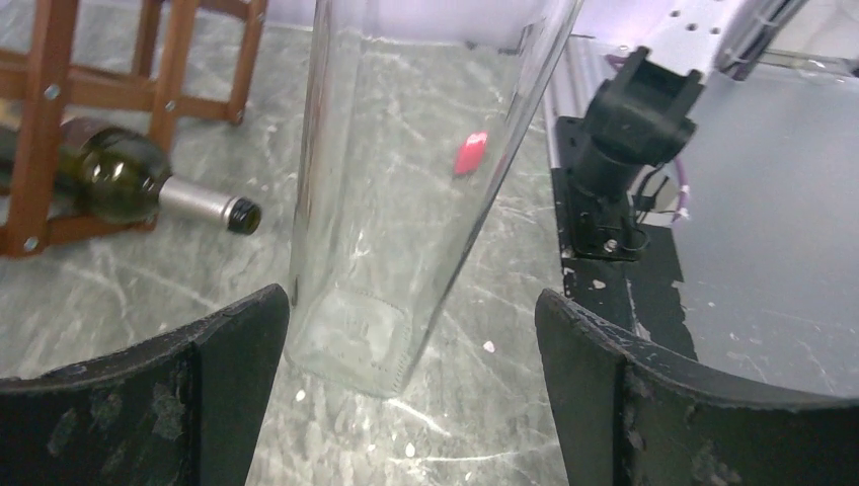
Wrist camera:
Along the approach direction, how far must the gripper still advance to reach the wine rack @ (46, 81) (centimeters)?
The wine rack @ (46, 81) is 16.9 centimetres ahead.
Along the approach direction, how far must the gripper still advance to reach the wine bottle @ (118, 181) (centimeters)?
The wine bottle @ (118, 181) is 15.7 centimetres ahead.
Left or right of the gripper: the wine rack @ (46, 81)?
Should be left.
